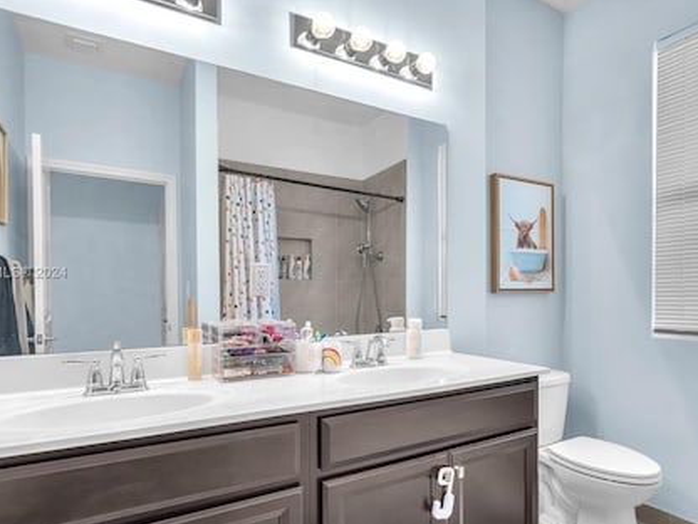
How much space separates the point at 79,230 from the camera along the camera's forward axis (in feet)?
4.85

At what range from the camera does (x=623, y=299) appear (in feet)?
7.41

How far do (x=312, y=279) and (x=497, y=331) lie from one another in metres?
1.06

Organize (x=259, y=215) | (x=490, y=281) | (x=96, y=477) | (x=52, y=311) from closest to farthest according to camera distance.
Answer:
(x=96, y=477) < (x=52, y=311) < (x=259, y=215) < (x=490, y=281)

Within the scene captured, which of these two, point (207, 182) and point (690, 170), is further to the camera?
point (690, 170)

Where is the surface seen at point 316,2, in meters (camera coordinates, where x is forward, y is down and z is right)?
(1.86, -1.00, -0.12)

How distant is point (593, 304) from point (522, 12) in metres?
1.60

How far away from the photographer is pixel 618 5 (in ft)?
7.60

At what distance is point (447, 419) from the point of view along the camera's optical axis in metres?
1.39

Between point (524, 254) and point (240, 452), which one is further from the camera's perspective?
point (524, 254)

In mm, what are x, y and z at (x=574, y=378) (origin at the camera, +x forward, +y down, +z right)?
(2496, 647, 1254)

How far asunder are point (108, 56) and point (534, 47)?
6.80 feet

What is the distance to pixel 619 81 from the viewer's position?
230cm

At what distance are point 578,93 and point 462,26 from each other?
81cm

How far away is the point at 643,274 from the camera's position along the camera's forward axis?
2.17 m

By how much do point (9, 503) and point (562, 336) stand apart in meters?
2.47

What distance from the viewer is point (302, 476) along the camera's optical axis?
116 centimetres

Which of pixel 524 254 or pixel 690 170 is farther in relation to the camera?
pixel 524 254

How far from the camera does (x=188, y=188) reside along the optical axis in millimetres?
1629

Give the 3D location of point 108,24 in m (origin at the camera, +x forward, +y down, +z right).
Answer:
(1.51, -0.71, -0.72)

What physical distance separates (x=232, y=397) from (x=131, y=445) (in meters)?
0.29

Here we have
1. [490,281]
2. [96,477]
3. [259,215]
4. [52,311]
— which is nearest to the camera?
[96,477]

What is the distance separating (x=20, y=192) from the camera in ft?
4.62
